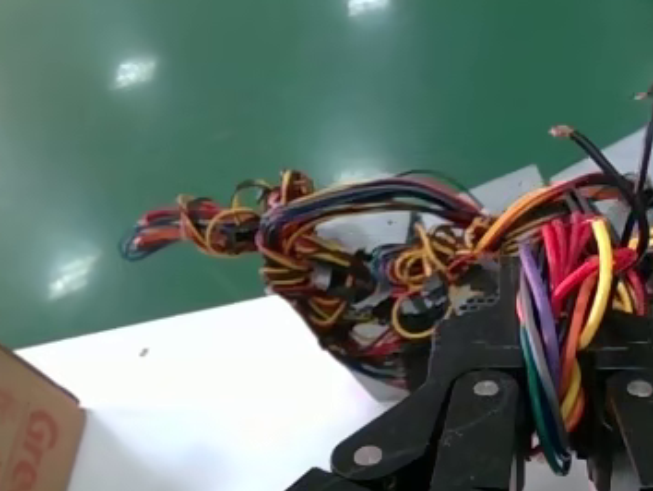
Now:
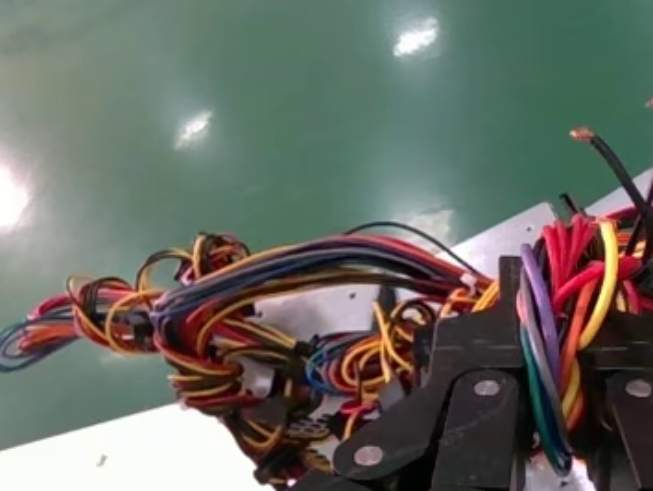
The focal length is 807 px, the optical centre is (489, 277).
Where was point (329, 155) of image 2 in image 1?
[301, 109]
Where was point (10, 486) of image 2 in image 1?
[61, 369]
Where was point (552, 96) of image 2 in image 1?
[513, 71]
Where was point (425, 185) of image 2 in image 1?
[391, 143]
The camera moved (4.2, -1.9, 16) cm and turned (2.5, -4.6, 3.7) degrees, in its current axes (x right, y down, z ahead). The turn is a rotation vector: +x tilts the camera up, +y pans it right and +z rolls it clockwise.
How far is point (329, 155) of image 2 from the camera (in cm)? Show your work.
Same point in image 1: (301, 109)
Lens distortion: small
Without the rotation = (301, 109) rotated by (-2.5, 4.6, -3.7) degrees = (360, 158)
Disparity in x = 360 - 329 = 31 px
Pixels from centre = 360 - 489 = -129 px
Depth = (focal length * move right - pixels from centre * move ahead) / disparity = (807 * 4.2 - (-129) * 16) / 31 = (3389.4 - (-2064)) / 31 = 5453.4 / 31 = 175.9 cm
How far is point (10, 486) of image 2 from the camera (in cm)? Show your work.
Same point in image 1: (61, 369)
Lens distortion: small
Without the rotation = (61, 369) rotated by (-2.5, 4.6, -3.7) degrees = (146, 425)
Disparity in x = 146 - 10 = 136 px
Pixels from centre = 146 - 489 = -343 px
Depth = (focal length * move right - pixels from centre * move ahead) / disparity = (807 * 4.2 - (-343) * 16) / 136 = (3389.4 - (-5488)) / 136 = 8877.4 / 136 = 65.3 cm
